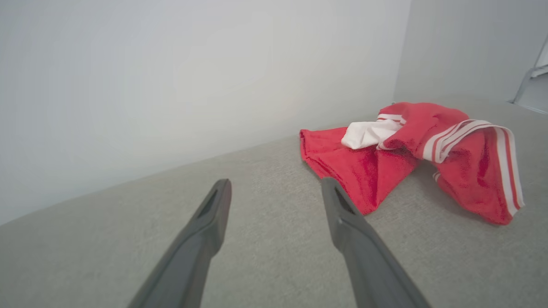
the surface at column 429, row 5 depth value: 60.1 cm
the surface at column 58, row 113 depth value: 39.7 cm
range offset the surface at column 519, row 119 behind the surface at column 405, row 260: 17.1 cm
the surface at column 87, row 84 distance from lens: 39.3 cm
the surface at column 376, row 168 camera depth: 29.4 cm
